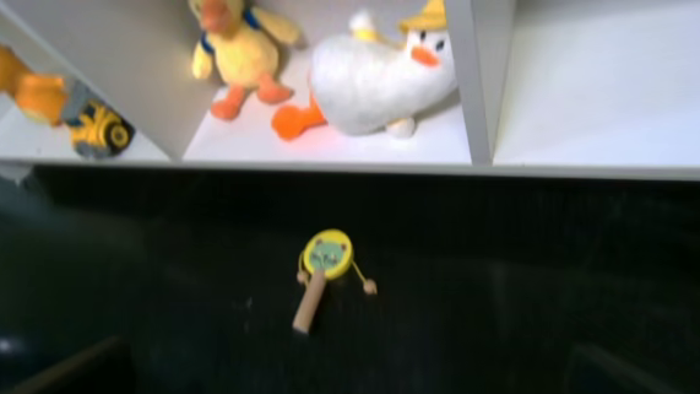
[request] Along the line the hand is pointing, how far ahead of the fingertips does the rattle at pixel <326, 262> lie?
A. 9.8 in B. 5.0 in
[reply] A.
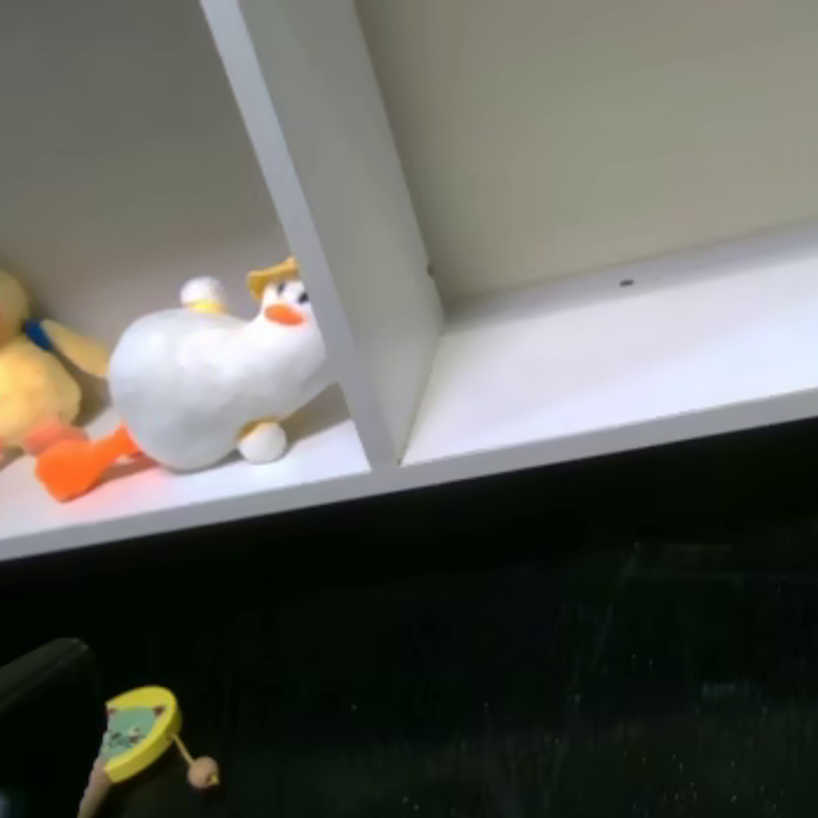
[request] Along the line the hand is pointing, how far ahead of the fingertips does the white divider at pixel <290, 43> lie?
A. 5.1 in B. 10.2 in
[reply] B.
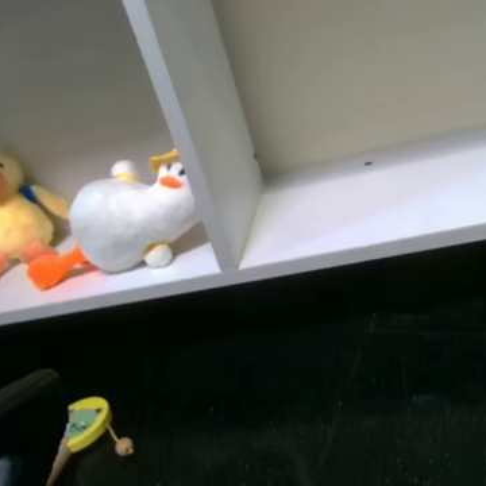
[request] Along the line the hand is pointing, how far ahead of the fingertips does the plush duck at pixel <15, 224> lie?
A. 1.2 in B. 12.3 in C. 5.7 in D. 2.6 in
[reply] B.
